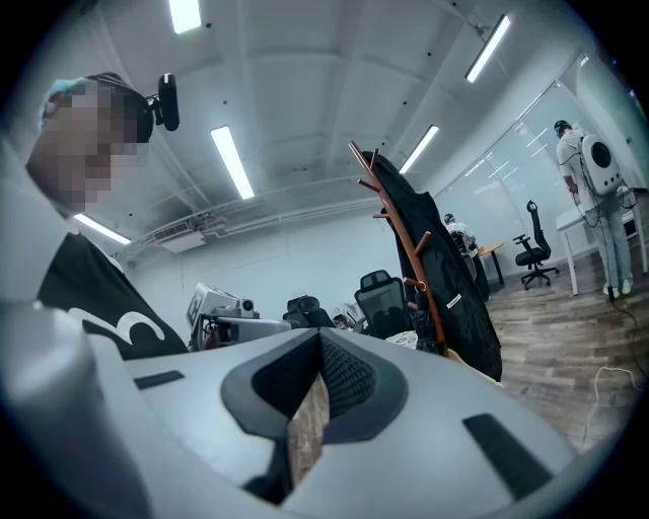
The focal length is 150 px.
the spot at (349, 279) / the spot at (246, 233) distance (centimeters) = 255
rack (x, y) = (401, 228)
